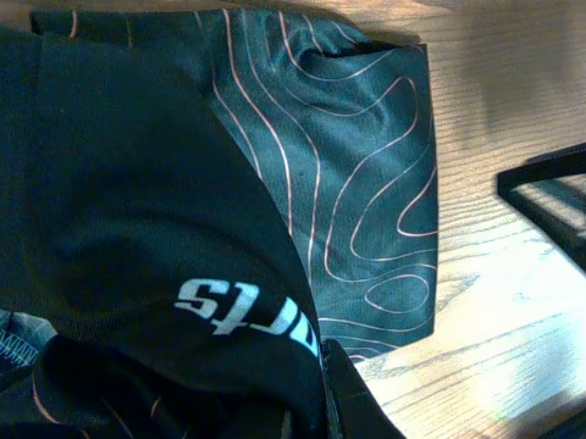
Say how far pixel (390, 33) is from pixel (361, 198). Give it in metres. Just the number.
0.093
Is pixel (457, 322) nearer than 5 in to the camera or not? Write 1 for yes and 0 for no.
0
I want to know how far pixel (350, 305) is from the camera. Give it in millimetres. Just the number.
247
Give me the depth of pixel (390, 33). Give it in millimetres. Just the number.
217
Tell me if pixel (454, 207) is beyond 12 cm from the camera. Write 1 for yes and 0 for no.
1
